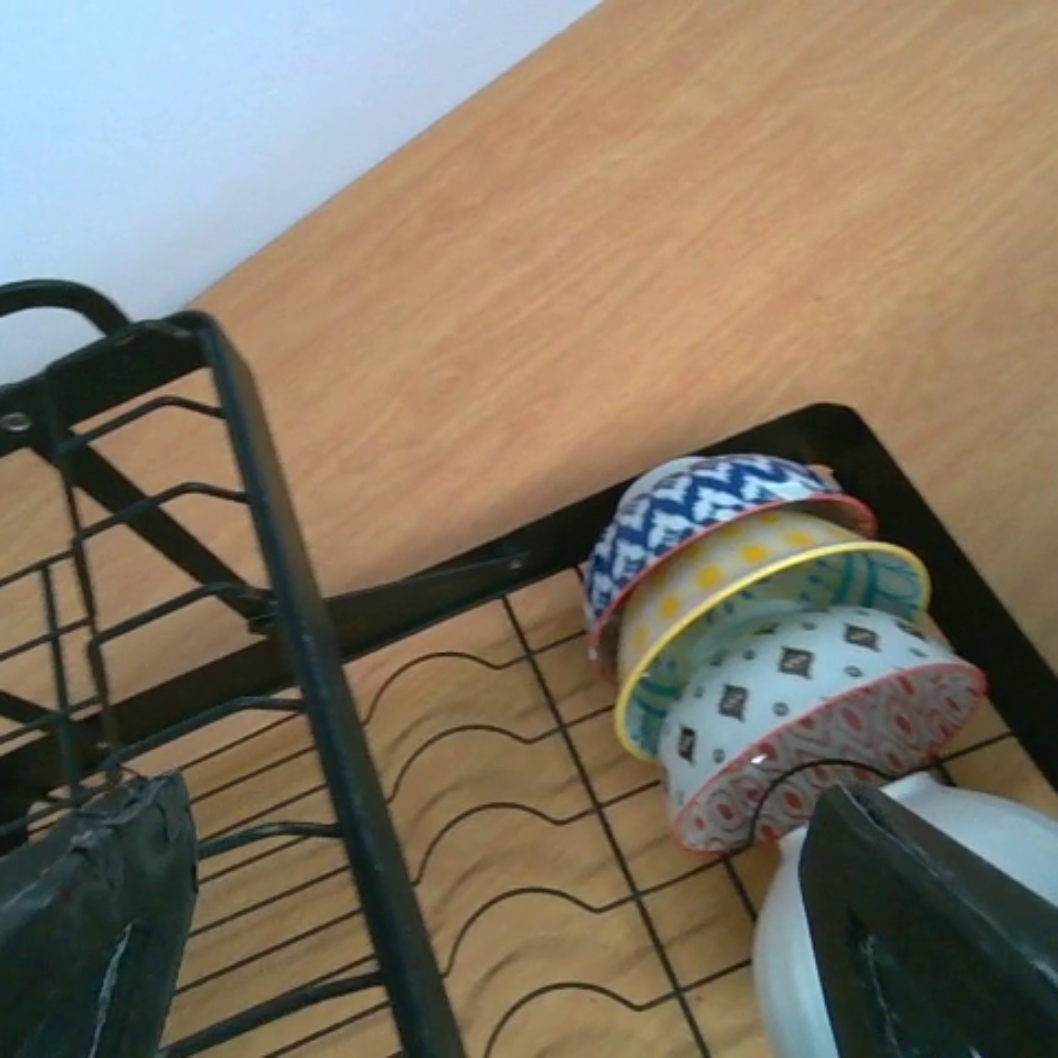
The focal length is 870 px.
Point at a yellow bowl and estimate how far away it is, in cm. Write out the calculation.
Pixel: (770, 563)
Opposite edges: (619, 679), (874, 543)
Apparent span = sqrt((874 - 619)^2 + (679 - 543)^2) = 289 px
True span: about 9.3 cm
Depth = focal length * true span / apparent span = 870 * 9.3 / 289 = 28.0 cm
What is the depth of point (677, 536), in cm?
28.6
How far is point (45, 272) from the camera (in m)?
0.481
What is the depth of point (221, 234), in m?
0.538
